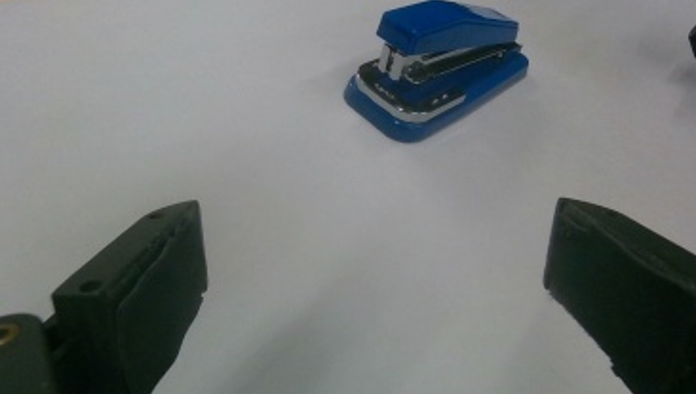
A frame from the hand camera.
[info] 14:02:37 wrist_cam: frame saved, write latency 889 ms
Prompt: The point at <529, 149> is how far from the camera, in metres? Reply in plain English.
Response: About 0.239 m.

Prompt: What's the camera depth reading for the stapler at <436, 67>, in metres? Reply in plain English.
Response: It's about 0.232 m away.

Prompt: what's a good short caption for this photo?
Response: blue stapler on a white surface

Prompt: Between the point at <23, 176> and the stapler at <436, 67>, how far is it, in metres? Reply in plain English.
Response: I'd say 0.209 m.

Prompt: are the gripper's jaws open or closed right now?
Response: open

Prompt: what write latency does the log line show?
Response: 889 ms

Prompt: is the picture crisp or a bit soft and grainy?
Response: a bit soft and grainy

